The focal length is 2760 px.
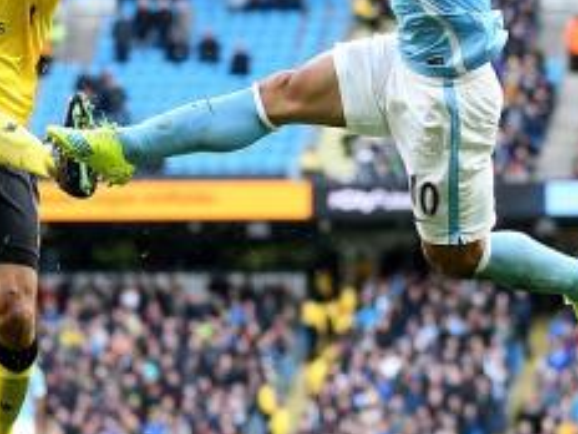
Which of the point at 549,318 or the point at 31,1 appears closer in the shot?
the point at 31,1

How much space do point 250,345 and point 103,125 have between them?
21294 millimetres

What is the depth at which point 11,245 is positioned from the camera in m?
12.8

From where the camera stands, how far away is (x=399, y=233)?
35077 mm

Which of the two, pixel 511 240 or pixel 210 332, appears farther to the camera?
pixel 210 332

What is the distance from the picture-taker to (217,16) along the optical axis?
129 feet

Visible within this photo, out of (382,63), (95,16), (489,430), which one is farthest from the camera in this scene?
(95,16)

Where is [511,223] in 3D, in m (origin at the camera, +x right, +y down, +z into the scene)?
(2.78, 0.08, 34.50)

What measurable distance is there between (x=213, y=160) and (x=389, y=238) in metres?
2.52

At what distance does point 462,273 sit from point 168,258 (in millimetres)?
23743

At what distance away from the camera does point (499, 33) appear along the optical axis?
37.6 ft

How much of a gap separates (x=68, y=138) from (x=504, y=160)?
2357 cm

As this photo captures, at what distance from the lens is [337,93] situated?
1136 cm

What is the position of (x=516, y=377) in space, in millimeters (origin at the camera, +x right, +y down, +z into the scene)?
(2596, 1829, 31564)

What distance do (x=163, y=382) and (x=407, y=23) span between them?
66.3ft

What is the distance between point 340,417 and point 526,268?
1822 centimetres

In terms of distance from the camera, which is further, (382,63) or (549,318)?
(549,318)

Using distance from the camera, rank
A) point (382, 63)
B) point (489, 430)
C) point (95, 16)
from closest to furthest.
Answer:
1. point (382, 63)
2. point (489, 430)
3. point (95, 16)

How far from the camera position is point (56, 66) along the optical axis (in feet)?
127

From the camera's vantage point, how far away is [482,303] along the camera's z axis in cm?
3185

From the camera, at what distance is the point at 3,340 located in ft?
42.6

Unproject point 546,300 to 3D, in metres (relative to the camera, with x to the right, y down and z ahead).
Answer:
(3.02, 0.98, 32.46)

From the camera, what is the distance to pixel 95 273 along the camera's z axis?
35.2 metres
